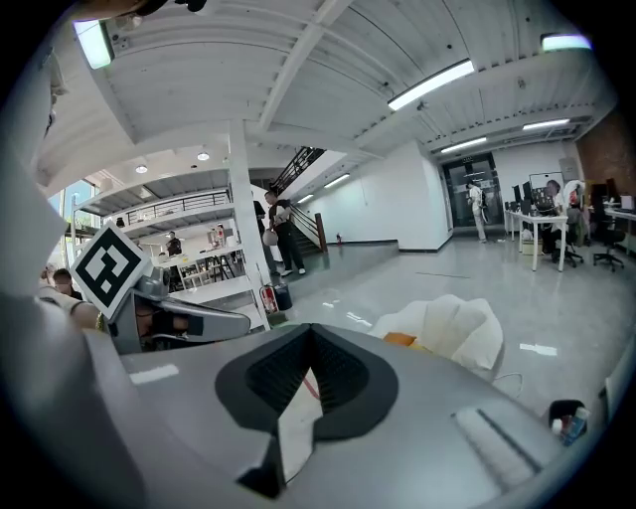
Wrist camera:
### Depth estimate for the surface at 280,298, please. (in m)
It's roughly 1.98 m from the lens.

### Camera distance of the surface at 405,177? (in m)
3.24 m, roughly.

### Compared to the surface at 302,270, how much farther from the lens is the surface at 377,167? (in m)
Estimated 1.15 m.

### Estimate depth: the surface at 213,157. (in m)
About 4.89 m.

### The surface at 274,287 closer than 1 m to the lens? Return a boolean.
False

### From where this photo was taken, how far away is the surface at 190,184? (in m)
I'd say 1.29 m.

